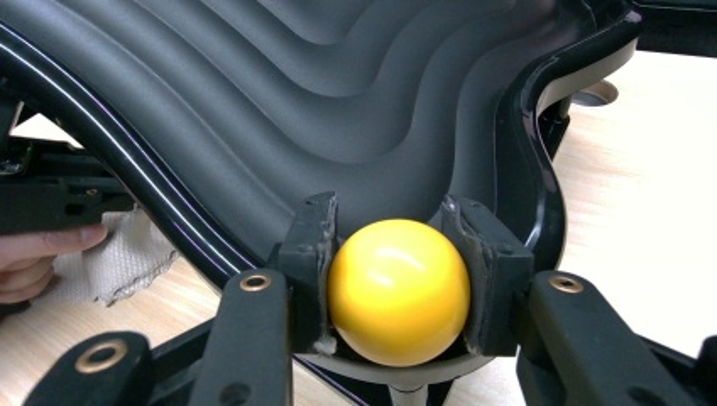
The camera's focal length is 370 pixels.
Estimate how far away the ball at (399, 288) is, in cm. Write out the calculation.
Physical size ≈ 3.4 cm
Edges: (399, 219), (399, 366)
Apparent size = 366 - 219 = 147 px
Depth = focal length · physical size / apparent size = 370 · 3.4 / 147 = 8.6 cm
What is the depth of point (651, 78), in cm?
33.4
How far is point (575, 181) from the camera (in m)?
0.27
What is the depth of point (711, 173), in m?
0.26
